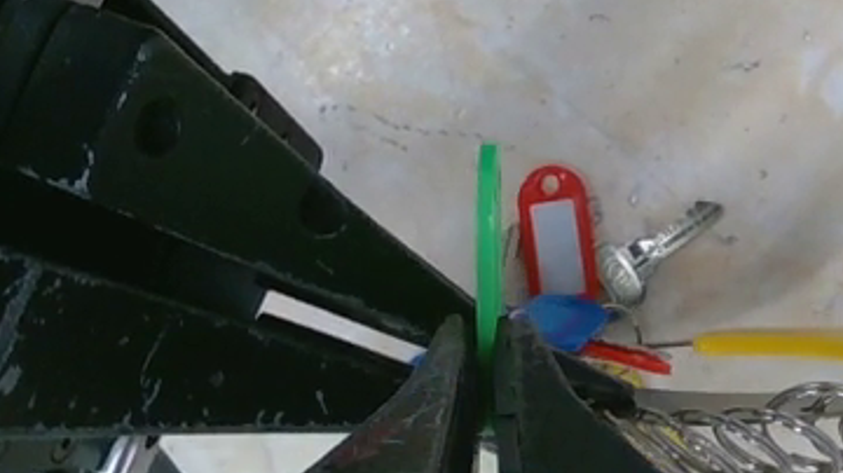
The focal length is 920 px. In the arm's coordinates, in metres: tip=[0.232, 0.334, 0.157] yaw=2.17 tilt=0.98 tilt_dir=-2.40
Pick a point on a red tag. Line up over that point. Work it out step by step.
Red tag: pixel (558, 254)
Spot straight below the gripper: (499, 332)
Offset right in the image ~ -0.010 m (as if seen from straight overhead; perspective puts the point's pixel right of the landing spot)
Offset up in the image ~ 0.019 m
Image right, in the arm's axes = (cos(yaw), sin(yaw)) = (cos(2.17), sin(2.17)) = (-0.564, 0.826)
Image up, in the arm's axes = (-sin(yaw), cos(yaw)) = (-0.826, -0.564)
Move = offset right * image right + offset up * image up = -0.010 * (-0.564, 0.826) + 0.019 * (-0.826, -0.564) = (-0.010, -0.019) m
Goal = tip + move = (0.232, 0.334) + (-0.010, -0.019) = (0.222, 0.315) m
Length of the move = sqrt((-0.010)**2 + (-0.019)**2) = 0.021 m
Lined up before the move (within 0.02 m)? 0.021 >= 0.02, so no
